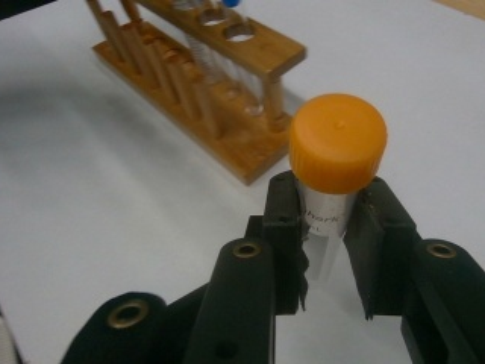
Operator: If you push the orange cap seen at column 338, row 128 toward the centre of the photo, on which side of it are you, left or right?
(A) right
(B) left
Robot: (A)
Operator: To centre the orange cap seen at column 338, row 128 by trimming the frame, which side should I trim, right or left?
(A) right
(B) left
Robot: (B)
